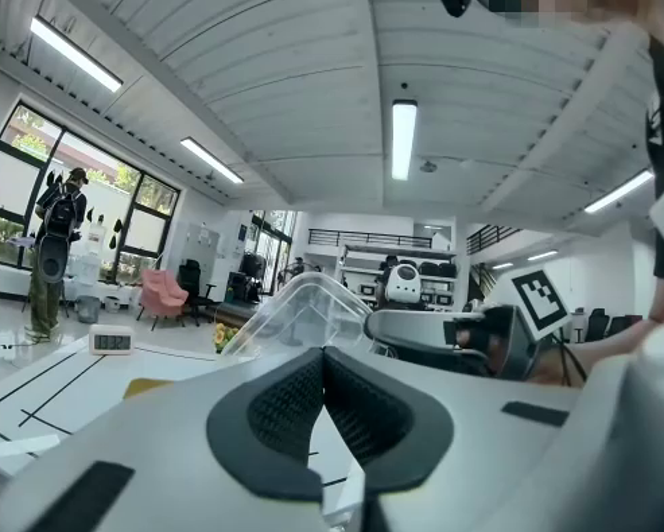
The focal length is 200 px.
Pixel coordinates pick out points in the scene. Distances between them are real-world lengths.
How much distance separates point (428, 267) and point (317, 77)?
294.3cm

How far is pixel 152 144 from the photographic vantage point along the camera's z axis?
7.731 feet

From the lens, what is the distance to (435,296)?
305.9 cm

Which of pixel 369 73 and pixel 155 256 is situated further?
pixel 155 256

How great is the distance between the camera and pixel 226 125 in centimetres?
207.9

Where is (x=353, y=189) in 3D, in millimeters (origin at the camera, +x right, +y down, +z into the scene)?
(389, -1357, 3434)

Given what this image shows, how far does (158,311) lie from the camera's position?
2343 mm

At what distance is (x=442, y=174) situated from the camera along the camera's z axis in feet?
8.515

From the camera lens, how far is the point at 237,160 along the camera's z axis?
287.0cm

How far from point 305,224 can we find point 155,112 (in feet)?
10.954

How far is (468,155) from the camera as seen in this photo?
2076 mm

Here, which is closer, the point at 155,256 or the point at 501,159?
the point at 501,159

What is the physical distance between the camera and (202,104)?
1.666 metres

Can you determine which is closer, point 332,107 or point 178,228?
point 332,107

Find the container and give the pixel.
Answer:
(296,306)

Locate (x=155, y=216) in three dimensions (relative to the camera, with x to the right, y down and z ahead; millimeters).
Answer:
(-3419, -931, 3089)

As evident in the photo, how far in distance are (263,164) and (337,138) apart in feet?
4.670

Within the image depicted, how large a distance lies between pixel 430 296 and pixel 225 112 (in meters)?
3.827
